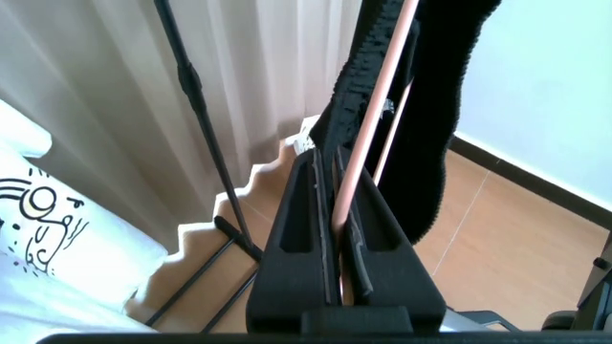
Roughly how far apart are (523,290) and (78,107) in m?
1.428

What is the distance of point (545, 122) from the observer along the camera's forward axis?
1.149 m

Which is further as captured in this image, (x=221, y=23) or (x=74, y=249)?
(x=221, y=23)

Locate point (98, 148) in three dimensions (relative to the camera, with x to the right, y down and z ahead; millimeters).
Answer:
(-471, -53, 709)

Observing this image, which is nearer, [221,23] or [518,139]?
[221,23]

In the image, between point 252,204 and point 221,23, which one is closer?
point 221,23

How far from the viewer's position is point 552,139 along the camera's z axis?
3.839ft

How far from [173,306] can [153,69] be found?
813mm

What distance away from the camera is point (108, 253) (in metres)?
0.652

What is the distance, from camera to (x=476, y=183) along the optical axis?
136.7 centimetres

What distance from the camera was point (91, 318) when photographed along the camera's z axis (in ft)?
1.470

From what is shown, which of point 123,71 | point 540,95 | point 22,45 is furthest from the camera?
point 540,95

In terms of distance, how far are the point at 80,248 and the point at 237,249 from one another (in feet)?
2.192

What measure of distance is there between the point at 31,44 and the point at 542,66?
1.385m

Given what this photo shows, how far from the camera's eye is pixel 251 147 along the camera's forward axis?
1.144 metres

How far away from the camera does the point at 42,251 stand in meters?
0.513

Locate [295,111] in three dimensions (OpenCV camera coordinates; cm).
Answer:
(-3.5, -24.2, 124.2)

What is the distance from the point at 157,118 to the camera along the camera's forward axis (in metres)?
0.800

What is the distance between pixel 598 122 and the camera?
3.407ft

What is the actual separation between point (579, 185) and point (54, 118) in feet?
5.548

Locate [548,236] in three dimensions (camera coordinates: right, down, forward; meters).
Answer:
(0.956, 0.254, 1.202)

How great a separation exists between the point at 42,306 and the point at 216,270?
2.685 feet

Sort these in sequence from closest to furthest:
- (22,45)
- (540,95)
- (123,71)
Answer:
(22,45) → (123,71) → (540,95)
